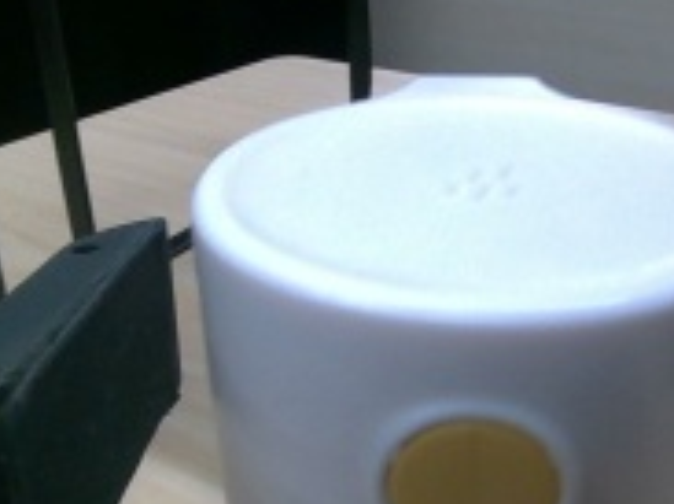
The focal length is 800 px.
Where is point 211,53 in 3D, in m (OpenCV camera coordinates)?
(-0.259, -0.423, 1.704)

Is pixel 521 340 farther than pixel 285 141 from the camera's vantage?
No

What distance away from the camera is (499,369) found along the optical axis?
0.063 metres

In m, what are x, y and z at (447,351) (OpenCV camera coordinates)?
(0.009, 0.008, 0.063)

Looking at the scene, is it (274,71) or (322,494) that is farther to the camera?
(274,71)

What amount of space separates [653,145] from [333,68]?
1.859ft

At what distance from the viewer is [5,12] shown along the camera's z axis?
134.6 cm

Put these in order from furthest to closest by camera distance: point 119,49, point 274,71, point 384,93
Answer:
point 119,49 > point 274,71 > point 384,93

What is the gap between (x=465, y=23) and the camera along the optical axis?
5.445ft

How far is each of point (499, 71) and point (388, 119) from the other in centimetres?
164.3

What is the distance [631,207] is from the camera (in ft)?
0.249

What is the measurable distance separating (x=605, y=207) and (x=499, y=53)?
1.654 meters

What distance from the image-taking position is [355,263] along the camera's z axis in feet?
0.227

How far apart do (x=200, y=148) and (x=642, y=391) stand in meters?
0.434

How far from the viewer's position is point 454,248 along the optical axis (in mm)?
71

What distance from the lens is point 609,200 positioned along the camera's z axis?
0.078 metres

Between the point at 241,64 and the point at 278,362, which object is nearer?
the point at 278,362

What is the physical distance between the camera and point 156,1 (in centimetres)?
156.4

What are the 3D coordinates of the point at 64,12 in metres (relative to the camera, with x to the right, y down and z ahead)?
(-0.471, -0.420, 1.423)

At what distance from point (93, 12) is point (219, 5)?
262 millimetres

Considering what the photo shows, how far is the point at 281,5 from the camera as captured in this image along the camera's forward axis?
58.68 inches

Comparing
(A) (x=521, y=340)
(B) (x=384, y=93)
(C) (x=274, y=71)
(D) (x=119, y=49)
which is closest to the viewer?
(A) (x=521, y=340)

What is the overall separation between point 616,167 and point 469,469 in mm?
38
